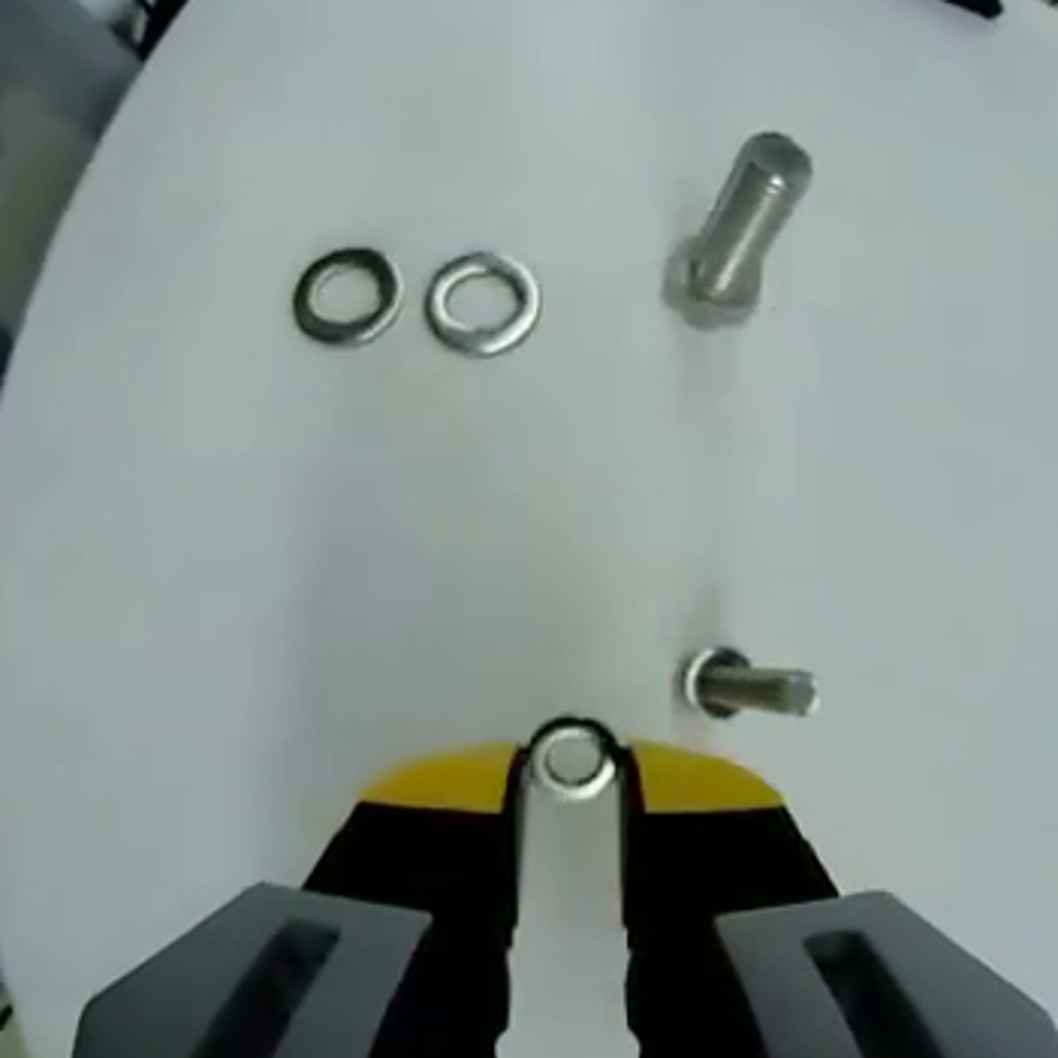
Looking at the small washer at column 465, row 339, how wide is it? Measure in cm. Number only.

3.5

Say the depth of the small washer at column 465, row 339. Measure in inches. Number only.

7.3

